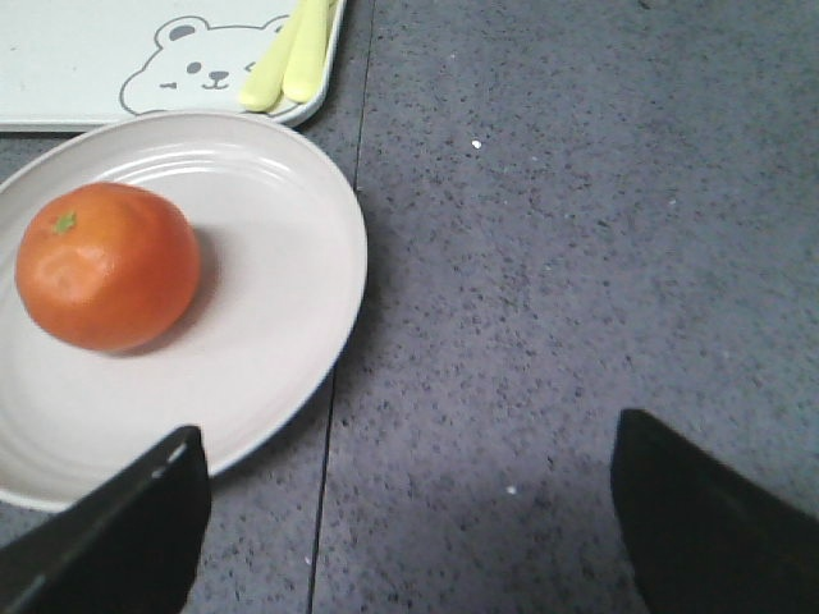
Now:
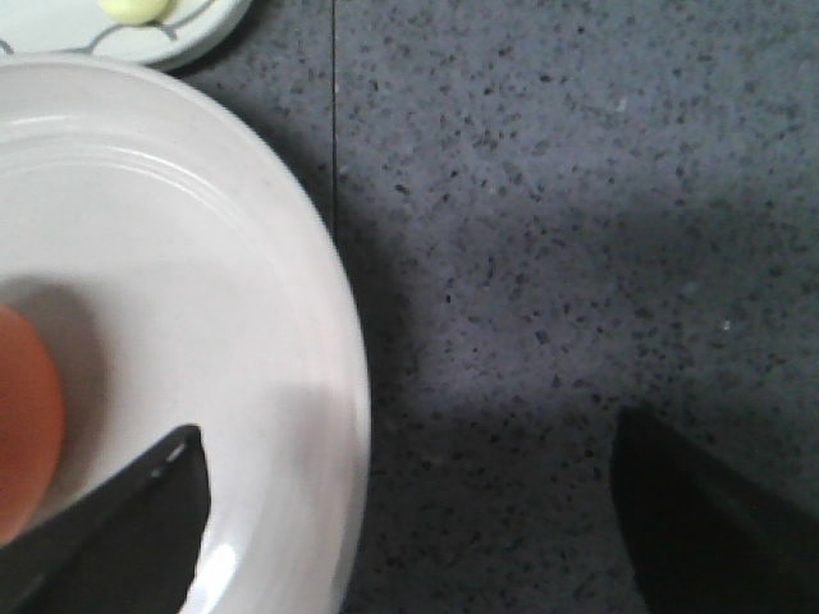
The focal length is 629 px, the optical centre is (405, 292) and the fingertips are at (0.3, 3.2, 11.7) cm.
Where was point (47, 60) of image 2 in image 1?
[236, 116]
